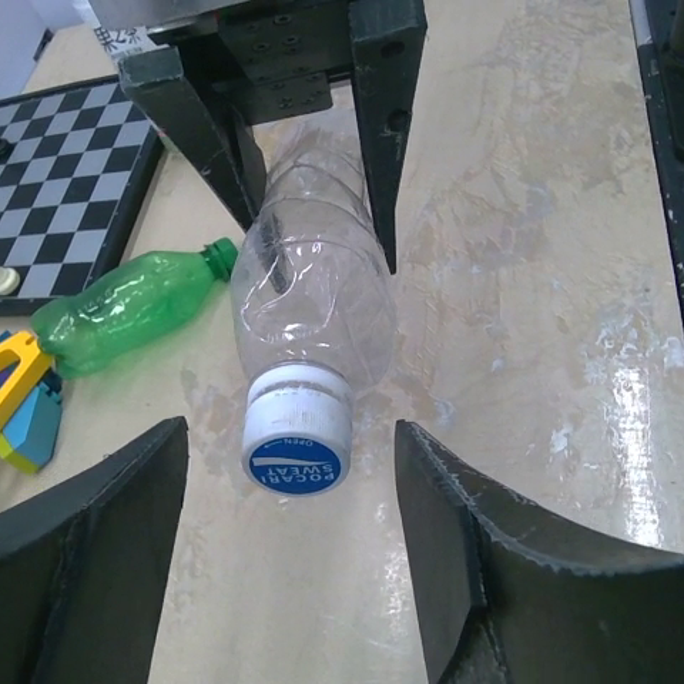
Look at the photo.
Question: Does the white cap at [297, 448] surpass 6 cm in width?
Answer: no

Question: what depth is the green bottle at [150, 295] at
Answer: 41.2 cm

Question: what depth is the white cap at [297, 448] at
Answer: 14.2 cm

